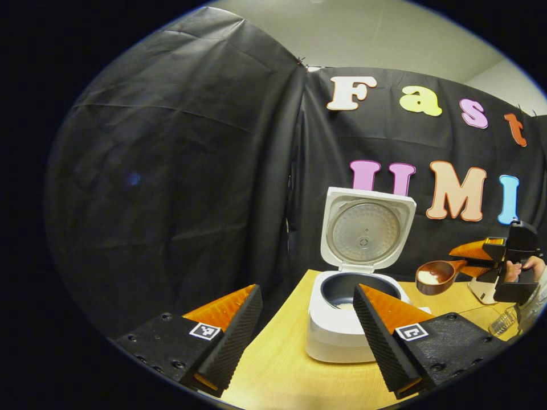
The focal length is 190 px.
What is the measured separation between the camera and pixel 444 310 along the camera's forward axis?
317 millimetres

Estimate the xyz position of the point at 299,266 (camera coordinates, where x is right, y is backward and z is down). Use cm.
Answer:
(12.9, -89.5, 36.7)

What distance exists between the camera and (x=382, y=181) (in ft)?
2.545

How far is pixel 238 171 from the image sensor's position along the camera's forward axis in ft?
2.044

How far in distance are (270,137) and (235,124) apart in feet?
0.828

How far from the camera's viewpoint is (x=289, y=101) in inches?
32.63

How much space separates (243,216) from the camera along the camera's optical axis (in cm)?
67.3

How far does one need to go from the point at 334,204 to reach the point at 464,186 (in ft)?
2.513

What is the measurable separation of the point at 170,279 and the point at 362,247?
21.63 inches

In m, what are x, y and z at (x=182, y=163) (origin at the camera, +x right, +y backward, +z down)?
(-0.250, -0.437, -0.123)

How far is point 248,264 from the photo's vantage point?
72.9 cm

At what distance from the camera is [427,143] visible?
0.610 meters

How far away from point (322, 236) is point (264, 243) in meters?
0.382

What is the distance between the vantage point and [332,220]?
43.9 cm

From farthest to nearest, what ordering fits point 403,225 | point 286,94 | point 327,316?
point 286,94 → point 403,225 → point 327,316

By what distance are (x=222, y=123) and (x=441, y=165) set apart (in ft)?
3.156

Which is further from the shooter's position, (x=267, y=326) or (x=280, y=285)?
(x=280, y=285)

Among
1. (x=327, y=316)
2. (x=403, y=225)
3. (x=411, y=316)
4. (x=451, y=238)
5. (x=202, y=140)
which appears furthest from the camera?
(x=451, y=238)

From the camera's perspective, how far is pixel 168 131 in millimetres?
378

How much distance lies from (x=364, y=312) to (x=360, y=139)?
3.091ft

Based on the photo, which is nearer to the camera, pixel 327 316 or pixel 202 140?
pixel 327 316

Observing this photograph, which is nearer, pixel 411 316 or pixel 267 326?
pixel 411 316

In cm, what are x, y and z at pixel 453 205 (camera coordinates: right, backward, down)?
(84.8, -55.1, 0.1)
